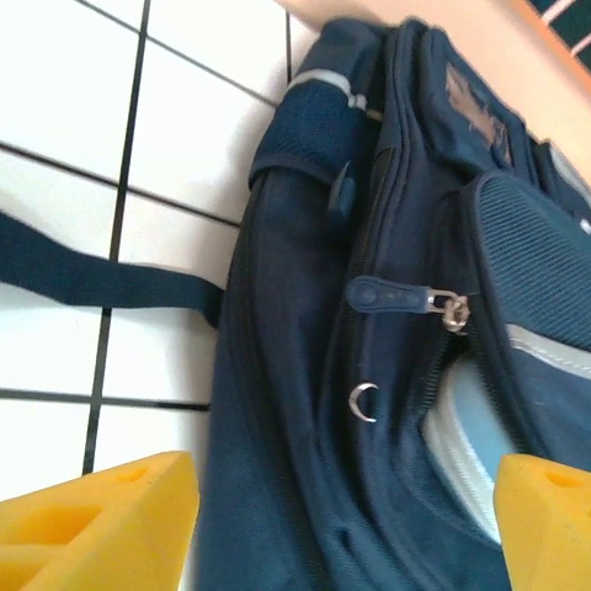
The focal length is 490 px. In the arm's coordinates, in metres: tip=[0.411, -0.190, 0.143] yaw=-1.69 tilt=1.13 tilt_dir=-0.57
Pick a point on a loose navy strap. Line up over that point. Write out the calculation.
Loose navy strap: pixel (59, 265)
Where the gripper would land: (107, 514)
Gap right in the image ~ -0.040 m
Gap up in the image ~ 0.090 m
Image right, in the arm's axes = (cos(yaw), sin(yaw)) = (cos(-1.69), sin(-1.69)) = (-0.119, -0.993)
Image up, in the arm's axes = (-sin(yaw), cos(yaw)) = (0.993, -0.119)
Move = gap right * image right + gap up * image up = -0.040 * (-0.119, -0.993) + 0.090 * (0.993, -0.119) = (0.094, 0.029) m
Goal = tip + move = (0.411, -0.190) + (0.094, 0.029) = (0.505, -0.161) m
Distance to move = sqrt(0.094**2 + 0.029**2) = 0.098 m
Lined up before moving (within 0.02 m)? 0.098 >= 0.02, so no
